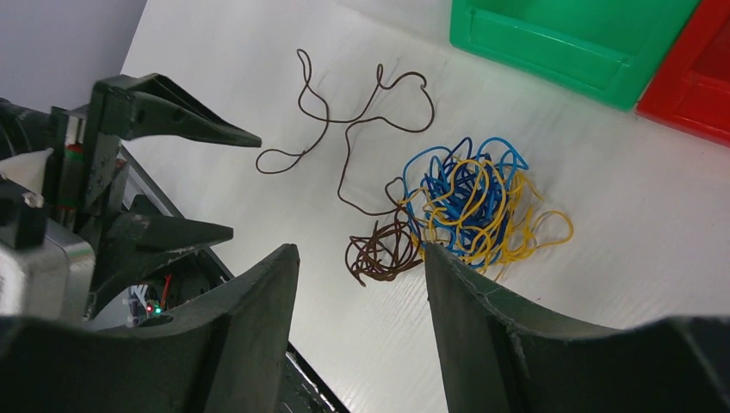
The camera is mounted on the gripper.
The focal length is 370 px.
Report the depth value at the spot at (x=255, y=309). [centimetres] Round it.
9 cm
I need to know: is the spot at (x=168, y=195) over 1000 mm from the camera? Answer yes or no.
no
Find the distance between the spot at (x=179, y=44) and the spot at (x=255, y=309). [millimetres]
505 mm
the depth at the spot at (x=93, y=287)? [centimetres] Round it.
19 cm
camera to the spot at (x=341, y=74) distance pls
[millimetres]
342 mm
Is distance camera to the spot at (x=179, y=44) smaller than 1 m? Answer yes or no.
yes
